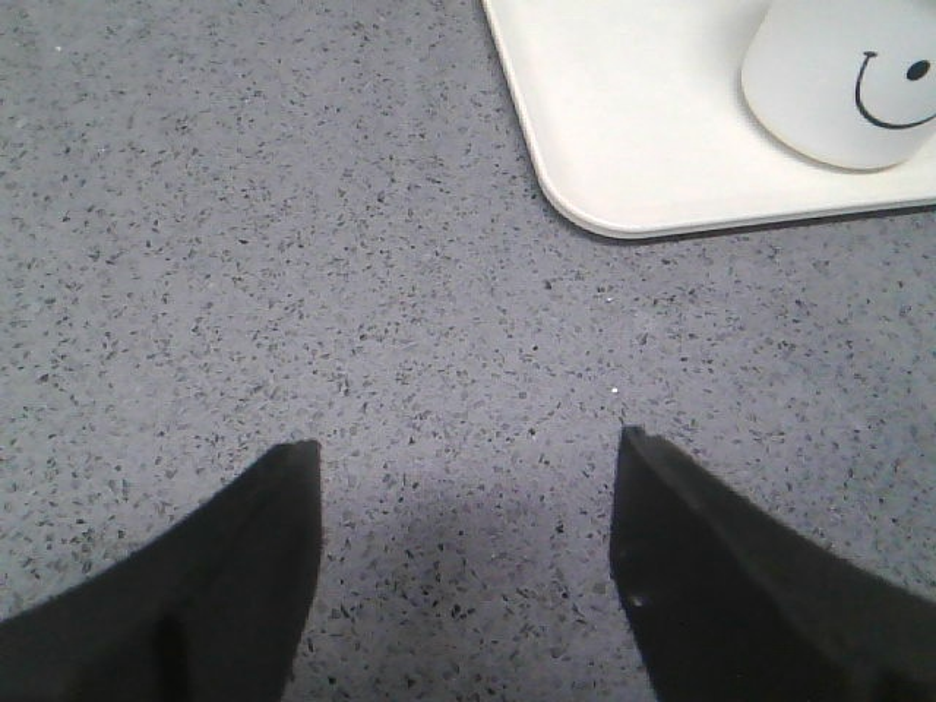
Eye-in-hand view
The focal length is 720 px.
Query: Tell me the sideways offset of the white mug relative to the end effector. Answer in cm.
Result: 14.7 cm right
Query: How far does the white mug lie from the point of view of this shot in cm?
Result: 28.4 cm
